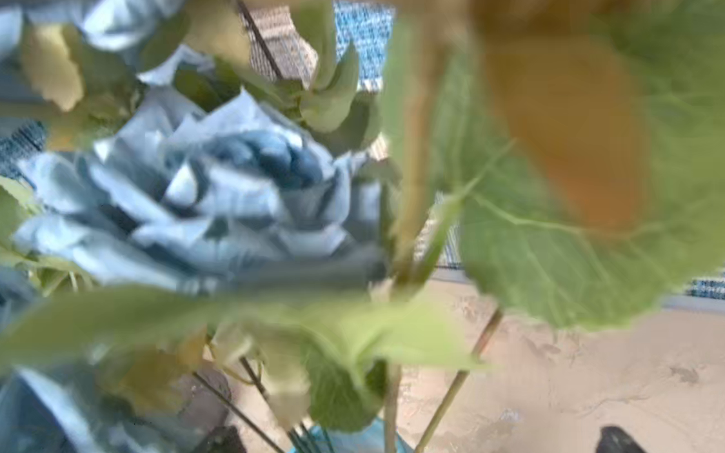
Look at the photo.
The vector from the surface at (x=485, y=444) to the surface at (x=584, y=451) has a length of 8.6 cm.
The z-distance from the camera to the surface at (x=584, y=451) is 36.1 cm.
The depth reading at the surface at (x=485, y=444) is 40.1 cm.
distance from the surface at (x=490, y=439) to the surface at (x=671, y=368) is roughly 17.9 cm
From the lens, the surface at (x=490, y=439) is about 40.2 cm away.
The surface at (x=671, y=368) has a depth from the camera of 37.7 cm.
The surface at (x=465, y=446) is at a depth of 40.7 cm.
